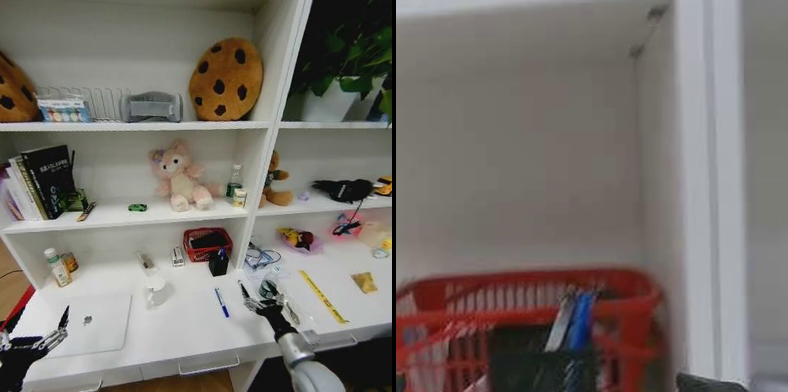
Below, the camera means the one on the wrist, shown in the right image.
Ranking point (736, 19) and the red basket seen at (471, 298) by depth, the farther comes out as the red basket seen at (471, 298).
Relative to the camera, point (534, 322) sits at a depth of 42.9 centimetres.
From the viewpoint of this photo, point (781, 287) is 62.9 centimetres away.
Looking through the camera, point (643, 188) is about 60.2 centimetres away.
